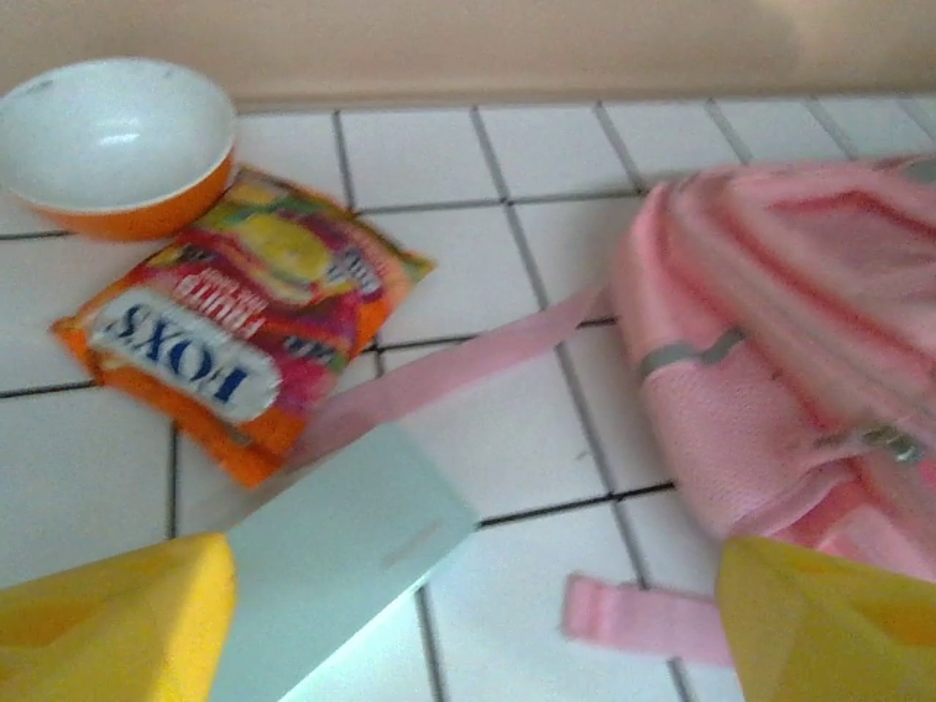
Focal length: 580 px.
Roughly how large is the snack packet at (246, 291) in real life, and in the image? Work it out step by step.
Actual span ≈ 14.1 cm
Opposite edges: (158, 407), (320, 195)
Span in the image = sqrt((320 - 158)^2 + (407 - 195)^2) = 267 px
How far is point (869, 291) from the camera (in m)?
0.275
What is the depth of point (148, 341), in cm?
26.1
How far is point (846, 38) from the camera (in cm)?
49.1
